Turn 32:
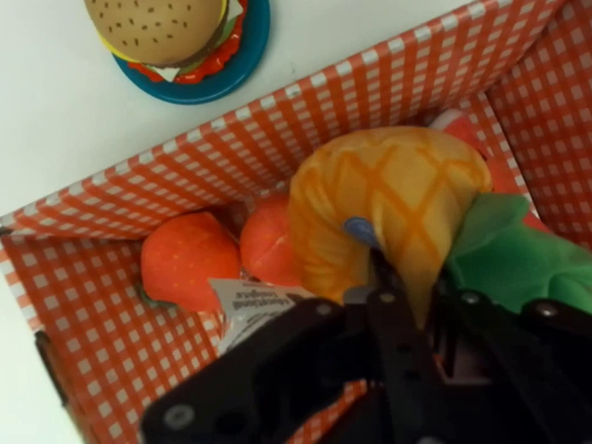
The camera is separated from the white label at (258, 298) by 19.8 centimeters.
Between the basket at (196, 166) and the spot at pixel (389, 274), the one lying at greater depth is the basket at (196, 166).
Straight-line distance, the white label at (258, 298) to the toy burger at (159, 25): 13.7 centimeters.
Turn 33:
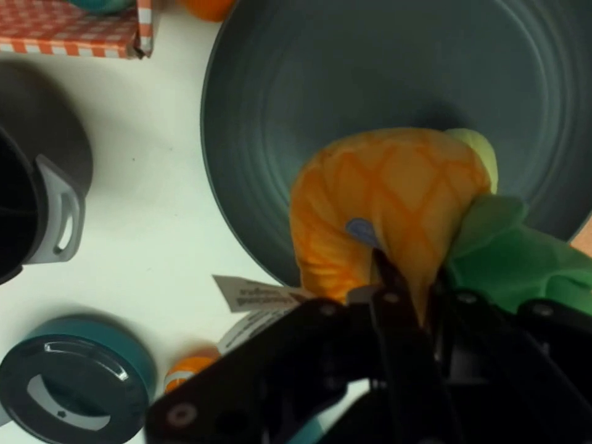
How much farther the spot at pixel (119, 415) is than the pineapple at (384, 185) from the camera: 19.6 centimeters.
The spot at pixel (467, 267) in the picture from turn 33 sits 13.8 centimeters from the camera.
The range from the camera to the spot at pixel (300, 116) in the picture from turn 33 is 29.3 centimeters.
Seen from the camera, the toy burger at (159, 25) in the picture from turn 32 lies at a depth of 21.8 centimeters.
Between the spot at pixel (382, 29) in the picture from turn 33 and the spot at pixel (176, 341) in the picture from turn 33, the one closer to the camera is the spot at pixel (382, 29) in the picture from turn 33.
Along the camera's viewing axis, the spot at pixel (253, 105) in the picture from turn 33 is 28.5 centimeters out.
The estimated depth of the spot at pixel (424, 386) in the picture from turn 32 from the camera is 8.4 centimeters.
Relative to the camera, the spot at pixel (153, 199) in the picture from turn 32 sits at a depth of 20.5 centimeters.
